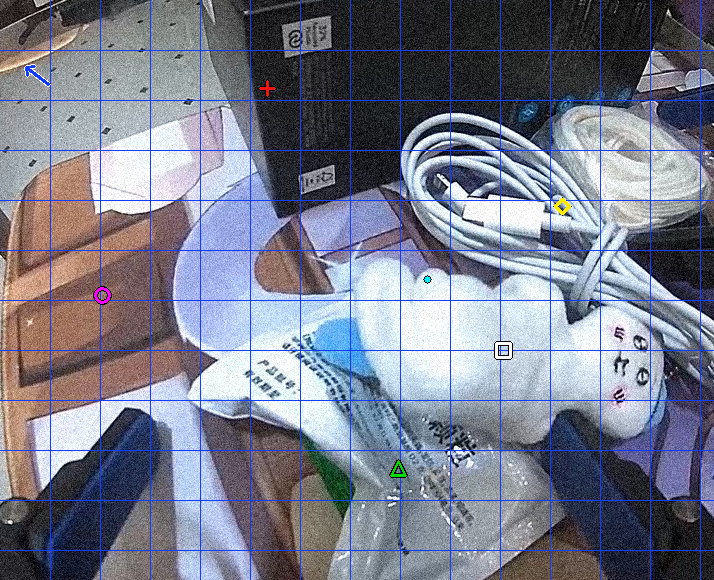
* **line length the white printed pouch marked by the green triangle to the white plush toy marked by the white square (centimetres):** 3
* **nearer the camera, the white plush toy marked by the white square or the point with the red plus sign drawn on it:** white plush toy marked by the white square
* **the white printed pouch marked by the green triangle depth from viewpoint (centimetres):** 9
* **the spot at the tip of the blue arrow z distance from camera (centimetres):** 105
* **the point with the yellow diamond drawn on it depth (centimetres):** 13
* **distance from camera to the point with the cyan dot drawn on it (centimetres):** 9
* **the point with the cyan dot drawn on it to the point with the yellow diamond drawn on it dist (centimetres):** 6
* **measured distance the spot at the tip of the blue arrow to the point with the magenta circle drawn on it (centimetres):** 152
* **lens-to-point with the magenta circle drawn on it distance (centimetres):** 13
